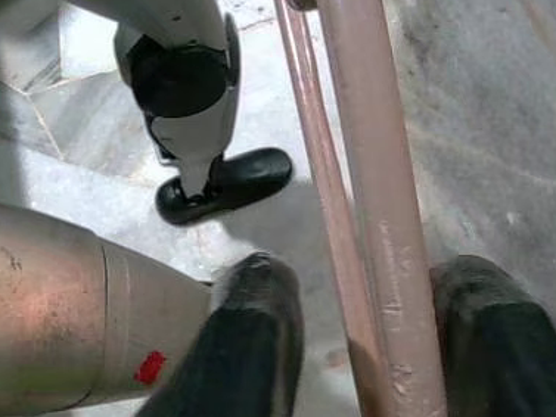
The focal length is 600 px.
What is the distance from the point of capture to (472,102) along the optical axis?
84.3cm

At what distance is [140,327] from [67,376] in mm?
44

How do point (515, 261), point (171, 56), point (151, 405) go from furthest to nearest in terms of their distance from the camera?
point (515, 261)
point (171, 56)
point (151, 405)

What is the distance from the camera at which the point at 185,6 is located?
44.2 centimetres

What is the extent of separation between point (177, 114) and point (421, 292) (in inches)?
18.30

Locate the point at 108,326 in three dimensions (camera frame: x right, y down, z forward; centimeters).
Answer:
(-7.5, 5.3, 27.0)

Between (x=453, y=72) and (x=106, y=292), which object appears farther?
(x=453, y=72)

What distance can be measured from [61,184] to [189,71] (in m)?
0.45

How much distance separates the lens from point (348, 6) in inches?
2.89

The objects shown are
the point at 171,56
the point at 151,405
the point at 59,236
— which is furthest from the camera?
the point at 171,56

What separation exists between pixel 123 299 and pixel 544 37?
79.6 cm

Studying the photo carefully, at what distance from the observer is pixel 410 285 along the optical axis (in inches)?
2.90

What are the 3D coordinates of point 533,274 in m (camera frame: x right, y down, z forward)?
(0.339, 0.088, 0.772)

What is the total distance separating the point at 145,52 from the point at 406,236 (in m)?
0.45

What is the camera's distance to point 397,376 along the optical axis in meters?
0.07

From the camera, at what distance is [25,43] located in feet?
3.11

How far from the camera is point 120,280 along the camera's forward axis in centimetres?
28.3

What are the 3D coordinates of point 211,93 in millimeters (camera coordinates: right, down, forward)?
(-56, -97, 520)

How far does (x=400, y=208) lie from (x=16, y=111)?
3.088ft

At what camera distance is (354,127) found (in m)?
0.07

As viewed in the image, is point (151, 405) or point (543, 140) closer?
point (151, 405)

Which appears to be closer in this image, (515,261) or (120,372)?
(120,372)

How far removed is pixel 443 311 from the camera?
0.08 meters
